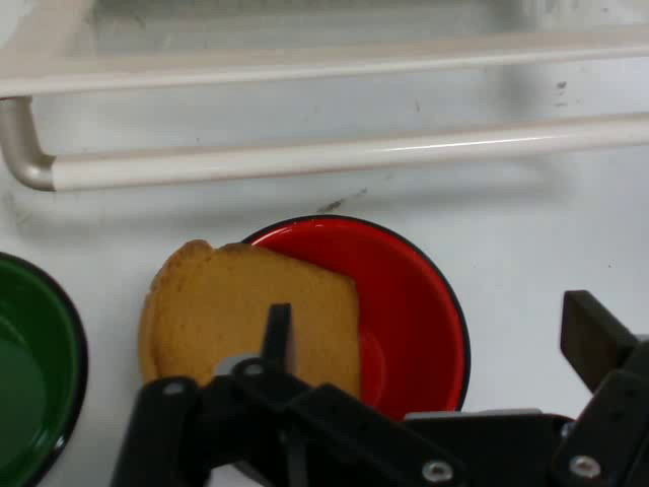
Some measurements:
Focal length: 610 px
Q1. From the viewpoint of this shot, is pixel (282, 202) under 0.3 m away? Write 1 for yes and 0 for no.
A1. 0

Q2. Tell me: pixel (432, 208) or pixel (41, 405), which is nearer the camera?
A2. pixel (41, 405)

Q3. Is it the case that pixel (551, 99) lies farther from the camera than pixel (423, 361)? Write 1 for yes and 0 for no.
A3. 1

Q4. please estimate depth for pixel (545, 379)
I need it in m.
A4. 0.383 m

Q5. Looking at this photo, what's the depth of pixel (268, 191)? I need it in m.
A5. 0.428 m

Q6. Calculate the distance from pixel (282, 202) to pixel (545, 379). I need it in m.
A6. 0.205 m

